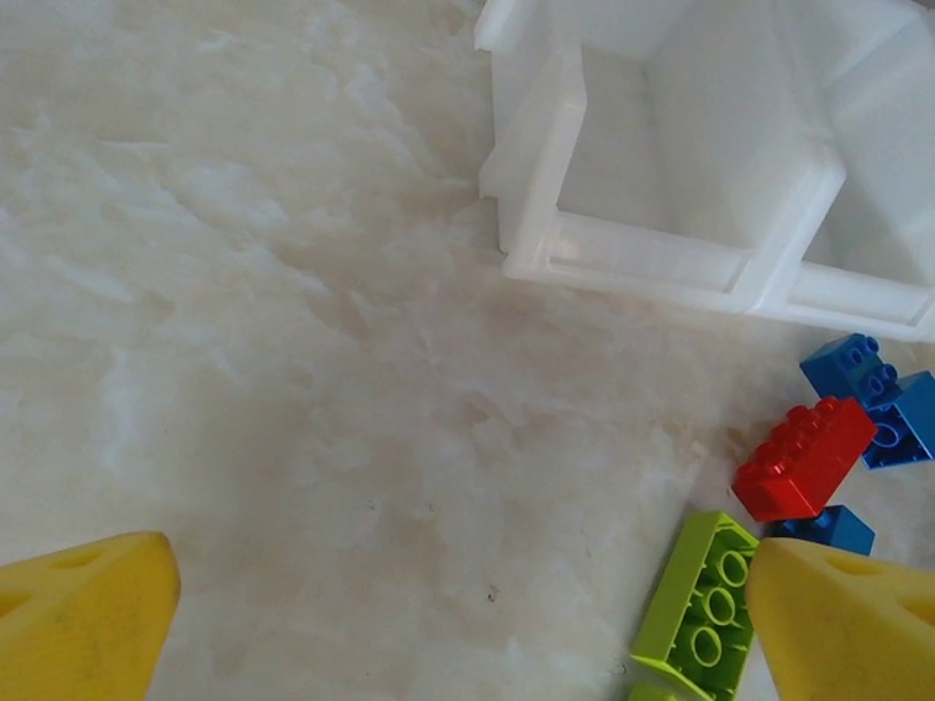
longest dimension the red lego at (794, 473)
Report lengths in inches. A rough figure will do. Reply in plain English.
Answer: I make the red lego at (794, 473) about 3 in.
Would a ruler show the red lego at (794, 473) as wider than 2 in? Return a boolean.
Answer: False
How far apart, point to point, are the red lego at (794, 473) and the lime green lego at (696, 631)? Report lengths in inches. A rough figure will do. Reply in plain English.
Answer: It comes to 3 in.
